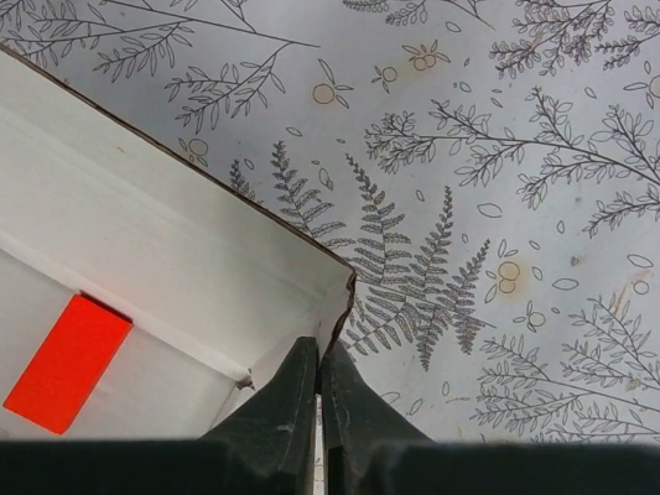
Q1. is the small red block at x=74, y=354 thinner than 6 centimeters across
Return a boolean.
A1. true

